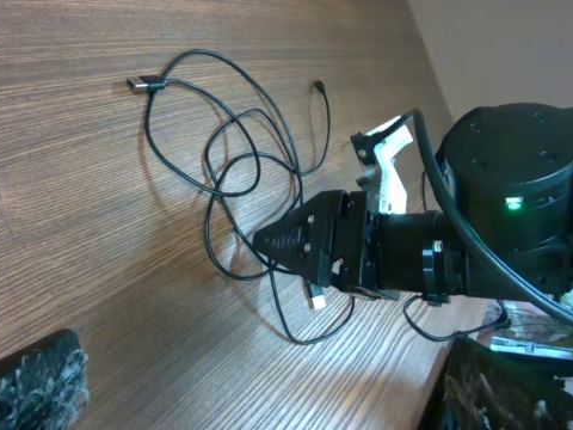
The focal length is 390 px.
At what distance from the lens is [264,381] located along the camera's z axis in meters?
0.340

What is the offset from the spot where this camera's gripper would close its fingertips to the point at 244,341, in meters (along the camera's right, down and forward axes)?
(-0.032, 0.075, 0.239)

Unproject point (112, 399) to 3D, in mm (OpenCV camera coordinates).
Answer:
(-113, 120, 245)

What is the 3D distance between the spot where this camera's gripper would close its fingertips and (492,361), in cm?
4.9

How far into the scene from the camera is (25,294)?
0.731ft

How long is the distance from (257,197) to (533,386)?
1.076 ft

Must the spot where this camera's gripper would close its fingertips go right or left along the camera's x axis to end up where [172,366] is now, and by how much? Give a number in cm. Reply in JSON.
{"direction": "left", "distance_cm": 7.9}

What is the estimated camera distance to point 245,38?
42.9cm

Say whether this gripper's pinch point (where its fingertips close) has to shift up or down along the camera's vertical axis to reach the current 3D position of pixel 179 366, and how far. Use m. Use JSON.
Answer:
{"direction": "down", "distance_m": 0.079}

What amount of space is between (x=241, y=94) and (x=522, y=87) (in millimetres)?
709

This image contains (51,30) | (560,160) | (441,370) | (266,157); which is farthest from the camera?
(441,370)

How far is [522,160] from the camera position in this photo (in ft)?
0.590

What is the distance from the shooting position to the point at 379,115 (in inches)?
25.06

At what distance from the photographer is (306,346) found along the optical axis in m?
0.389

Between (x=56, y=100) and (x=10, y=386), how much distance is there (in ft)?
0.819

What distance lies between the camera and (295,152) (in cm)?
44.8

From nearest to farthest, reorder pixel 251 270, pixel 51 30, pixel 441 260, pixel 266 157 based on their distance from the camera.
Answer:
pixel 441 260
pixel 51 30
pixel 251 270
pixel 266 157

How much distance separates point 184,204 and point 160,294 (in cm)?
7.7

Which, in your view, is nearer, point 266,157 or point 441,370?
point 266,157

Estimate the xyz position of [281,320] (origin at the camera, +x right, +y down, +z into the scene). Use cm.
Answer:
(-0.6, 10.1, 37.2)

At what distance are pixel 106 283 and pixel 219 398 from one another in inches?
5.04

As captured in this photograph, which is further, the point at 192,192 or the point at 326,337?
the point at 326,337

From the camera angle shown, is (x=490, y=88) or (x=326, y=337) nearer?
(x=326, y=337)

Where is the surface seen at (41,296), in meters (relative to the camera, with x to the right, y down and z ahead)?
(-0.150, 0.050, 0.228)

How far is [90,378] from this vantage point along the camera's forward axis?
0.238m

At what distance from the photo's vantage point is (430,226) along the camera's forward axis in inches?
9.89

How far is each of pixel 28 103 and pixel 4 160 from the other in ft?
0.144
